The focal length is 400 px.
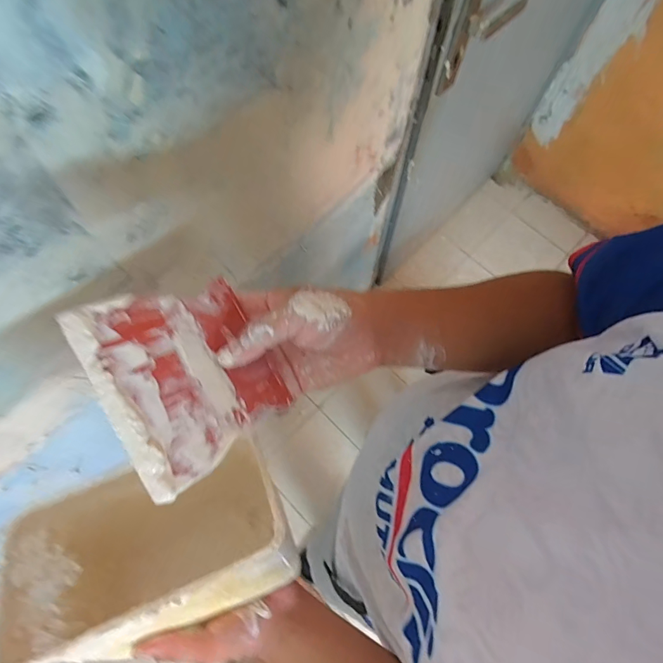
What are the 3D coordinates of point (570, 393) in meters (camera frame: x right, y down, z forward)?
(0.139, 0.036, 0.232)

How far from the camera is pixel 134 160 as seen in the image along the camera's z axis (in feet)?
1.389

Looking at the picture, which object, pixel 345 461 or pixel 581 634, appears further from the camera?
pixel 345 461

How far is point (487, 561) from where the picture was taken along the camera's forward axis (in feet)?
0.732

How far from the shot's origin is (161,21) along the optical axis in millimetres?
347

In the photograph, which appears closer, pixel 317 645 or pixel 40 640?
pixel 40 640

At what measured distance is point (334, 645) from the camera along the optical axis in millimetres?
363

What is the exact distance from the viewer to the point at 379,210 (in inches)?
42.99

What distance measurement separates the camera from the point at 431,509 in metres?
0.306

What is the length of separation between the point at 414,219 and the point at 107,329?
1.556 metres

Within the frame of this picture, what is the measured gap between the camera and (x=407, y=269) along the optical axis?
1.723 metres

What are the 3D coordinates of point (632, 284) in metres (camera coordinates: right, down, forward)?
(0.236, -0.037, 0.313)

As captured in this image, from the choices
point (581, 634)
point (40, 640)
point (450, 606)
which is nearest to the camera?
point (581, 634)

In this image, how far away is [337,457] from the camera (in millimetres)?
1445

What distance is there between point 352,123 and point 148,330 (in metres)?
0.602

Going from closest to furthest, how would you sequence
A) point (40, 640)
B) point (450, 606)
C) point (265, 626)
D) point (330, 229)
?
1. point (450, 606)
2. point (40, 640)
3. point (265, 626)
4. point (330, 229)

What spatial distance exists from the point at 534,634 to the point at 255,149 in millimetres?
588

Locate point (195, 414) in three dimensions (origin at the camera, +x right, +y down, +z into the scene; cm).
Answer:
(-8.6, 5.3, 25.3)

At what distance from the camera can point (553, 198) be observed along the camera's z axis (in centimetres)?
183.0

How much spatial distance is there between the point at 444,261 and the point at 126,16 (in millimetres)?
1588

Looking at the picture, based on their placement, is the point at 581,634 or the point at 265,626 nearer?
the point at 581,634

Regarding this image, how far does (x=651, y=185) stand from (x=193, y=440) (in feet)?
6.151

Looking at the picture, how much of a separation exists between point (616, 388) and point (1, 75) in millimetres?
455
